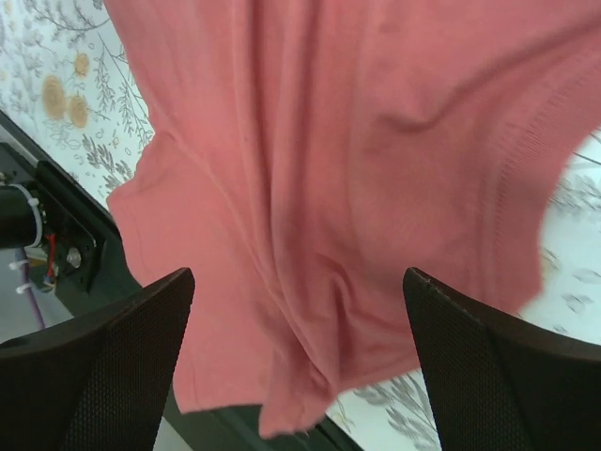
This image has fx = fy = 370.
end effector tip to the cloth seen at (343, 145) distance (cm):
8.8
